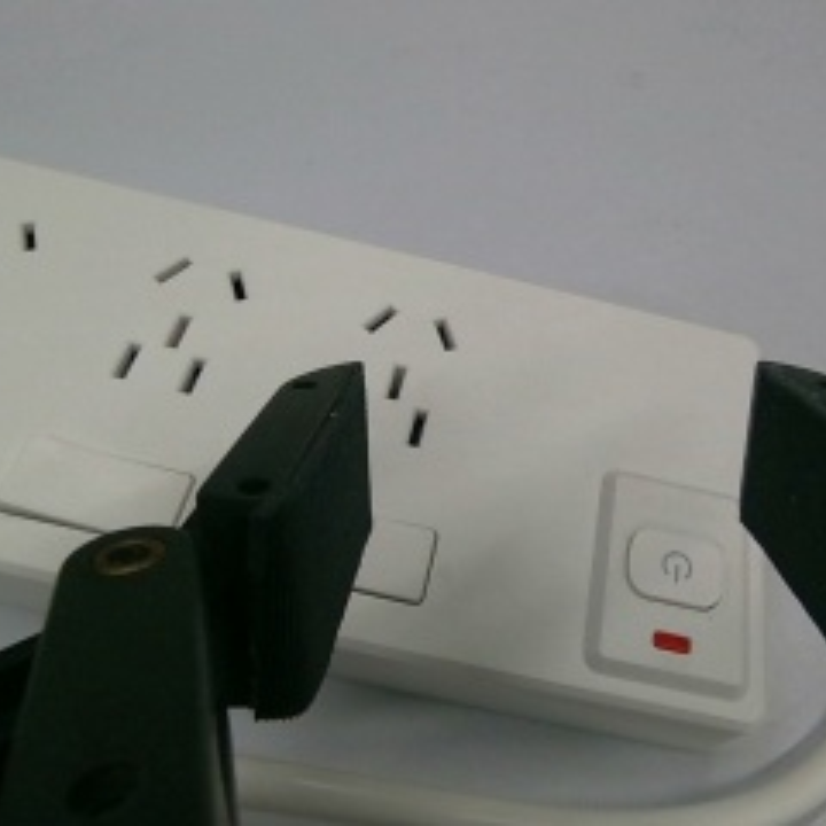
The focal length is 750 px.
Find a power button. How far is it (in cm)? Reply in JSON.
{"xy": [676, 569], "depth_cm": 13.3}
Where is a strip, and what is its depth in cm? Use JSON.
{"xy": [125, 380], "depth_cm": 14.0}
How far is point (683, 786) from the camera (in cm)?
14.0
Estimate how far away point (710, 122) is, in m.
0.242
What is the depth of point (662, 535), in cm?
13.6
